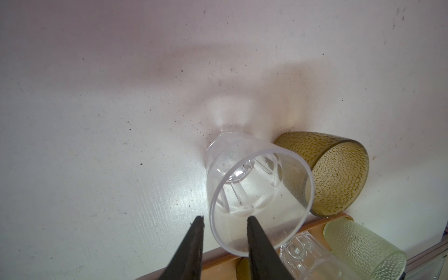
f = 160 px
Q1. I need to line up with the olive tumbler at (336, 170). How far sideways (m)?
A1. right by 0.130 m

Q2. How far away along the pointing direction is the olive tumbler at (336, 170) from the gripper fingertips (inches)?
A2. 3.3 in

